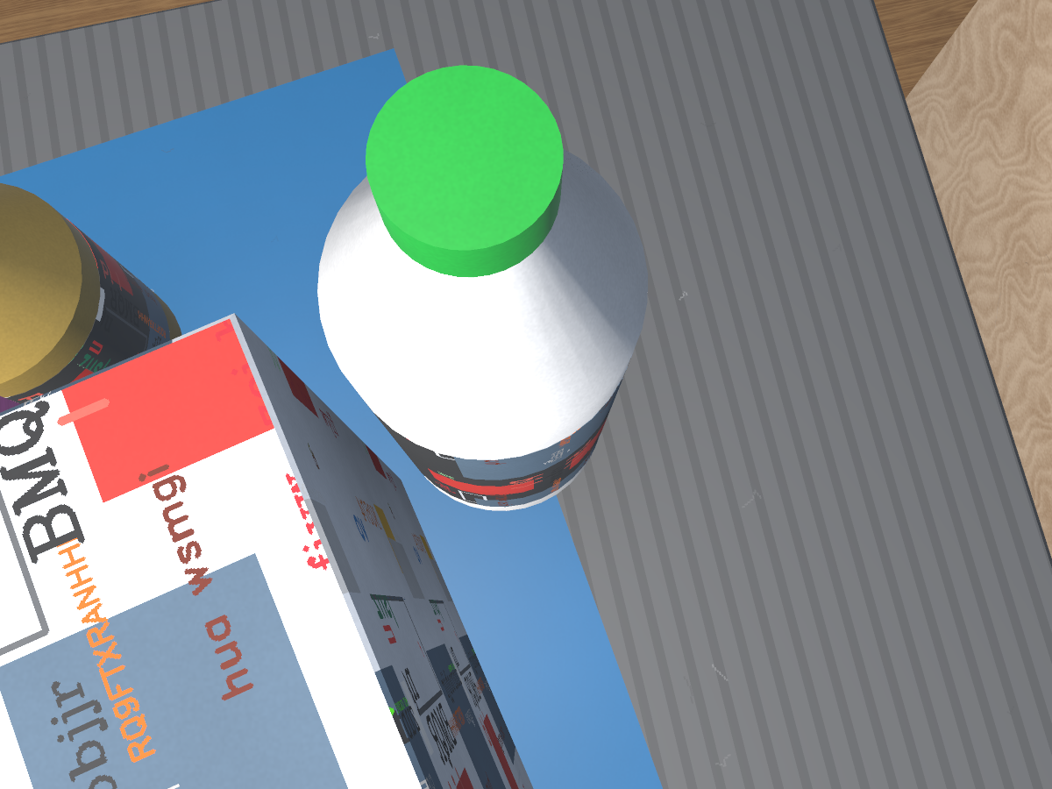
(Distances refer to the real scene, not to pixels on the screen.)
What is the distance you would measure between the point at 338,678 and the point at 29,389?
0.187 meters

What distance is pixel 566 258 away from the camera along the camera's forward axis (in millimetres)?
188

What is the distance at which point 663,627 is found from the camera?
0.348 metres

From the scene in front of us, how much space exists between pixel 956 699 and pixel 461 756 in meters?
0.217

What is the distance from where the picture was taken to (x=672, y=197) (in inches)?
14.89

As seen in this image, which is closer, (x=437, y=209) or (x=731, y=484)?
(x=437, y=209)

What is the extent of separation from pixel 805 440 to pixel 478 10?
198 millimetres

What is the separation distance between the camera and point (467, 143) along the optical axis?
0.160 meters

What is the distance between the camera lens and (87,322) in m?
0.289

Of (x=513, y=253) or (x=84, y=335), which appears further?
(x=84, y=335)

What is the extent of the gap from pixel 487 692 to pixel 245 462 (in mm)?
195

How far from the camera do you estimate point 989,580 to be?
0.351 meters

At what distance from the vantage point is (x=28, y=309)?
0.890 ft

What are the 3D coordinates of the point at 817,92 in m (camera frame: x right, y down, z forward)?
(0.107, -0.111, 0.386)

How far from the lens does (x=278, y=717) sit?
0.143 metres

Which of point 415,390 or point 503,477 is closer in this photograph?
point 415,390

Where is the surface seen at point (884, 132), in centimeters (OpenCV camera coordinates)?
(13.1, -9.5, 38.3)
